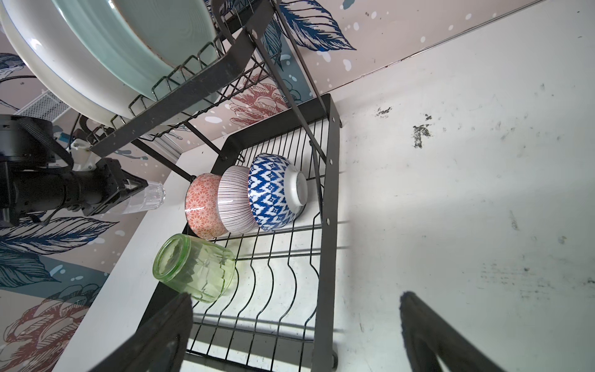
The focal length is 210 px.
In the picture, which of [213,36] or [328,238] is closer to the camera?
[328,238]

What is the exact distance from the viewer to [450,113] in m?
0.32

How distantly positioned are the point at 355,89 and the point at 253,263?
1.362 feet

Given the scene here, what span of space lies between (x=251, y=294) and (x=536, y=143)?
1.315 ft

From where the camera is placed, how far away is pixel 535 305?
0.588 ft

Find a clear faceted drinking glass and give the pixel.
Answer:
(152, 197)

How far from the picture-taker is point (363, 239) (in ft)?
0.94

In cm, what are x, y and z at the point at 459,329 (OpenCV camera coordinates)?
(15.2, 12.8, 19.4)

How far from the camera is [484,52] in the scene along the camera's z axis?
354 millimetres

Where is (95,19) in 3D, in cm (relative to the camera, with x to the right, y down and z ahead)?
(-16.8, -12.7, 17.3)

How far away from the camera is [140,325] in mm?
309

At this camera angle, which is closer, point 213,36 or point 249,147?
point 213,36

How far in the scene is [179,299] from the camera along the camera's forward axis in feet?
0.28

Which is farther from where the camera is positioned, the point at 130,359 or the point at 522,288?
the point at 522,288

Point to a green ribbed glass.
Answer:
[199, 267]

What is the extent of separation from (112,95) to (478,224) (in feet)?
1.36

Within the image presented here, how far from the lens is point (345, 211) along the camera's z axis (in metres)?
0.32

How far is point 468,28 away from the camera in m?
0.42

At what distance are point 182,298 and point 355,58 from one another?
0.57 m
